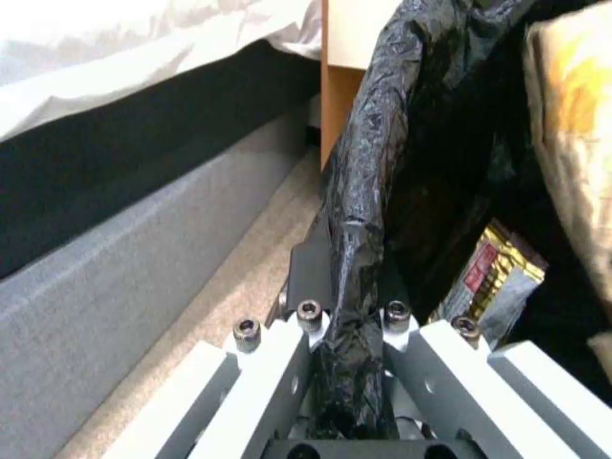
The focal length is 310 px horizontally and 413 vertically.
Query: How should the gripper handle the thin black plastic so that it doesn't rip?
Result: Grip a bunched-up part of it firmly and lift slowly, without dragging it over sharp edges.
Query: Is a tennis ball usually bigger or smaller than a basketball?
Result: A tennis ball is much smaller than a basketball.
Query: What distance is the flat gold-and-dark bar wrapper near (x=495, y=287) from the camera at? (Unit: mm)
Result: 237 millimeters
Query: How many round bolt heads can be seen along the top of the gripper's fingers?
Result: Four bolt heads.
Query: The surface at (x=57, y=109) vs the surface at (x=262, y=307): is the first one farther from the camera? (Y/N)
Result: N
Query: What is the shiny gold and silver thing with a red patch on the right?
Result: It looks like a wrapper or packet from a snack.
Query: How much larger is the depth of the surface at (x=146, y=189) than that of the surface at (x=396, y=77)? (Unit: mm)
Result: 355 millimeters
